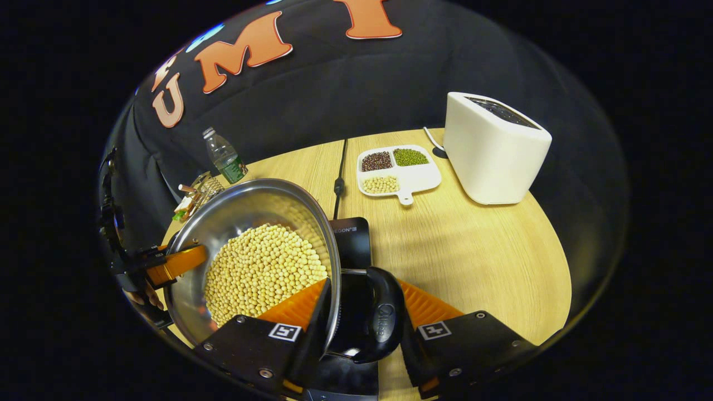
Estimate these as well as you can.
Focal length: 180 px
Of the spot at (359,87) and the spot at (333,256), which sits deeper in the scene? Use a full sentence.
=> Of the spot at (359,87) and the spot at (333,256), the more remote from the camera is the spot at (359,87).
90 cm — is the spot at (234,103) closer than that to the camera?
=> yes
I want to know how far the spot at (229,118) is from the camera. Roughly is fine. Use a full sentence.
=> Looking through the camera, the spot at (229,118) is about 41 cm away.
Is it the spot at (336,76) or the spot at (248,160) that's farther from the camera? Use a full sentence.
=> Checking the spot at (336,76) against the spot at (248,160), the farther from the camera turns out to be the spot at (248,160).
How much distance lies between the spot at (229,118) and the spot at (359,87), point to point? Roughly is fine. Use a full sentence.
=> The estimated distance from the spot at (359,87) to the spot at (229,118) is 44 cm.
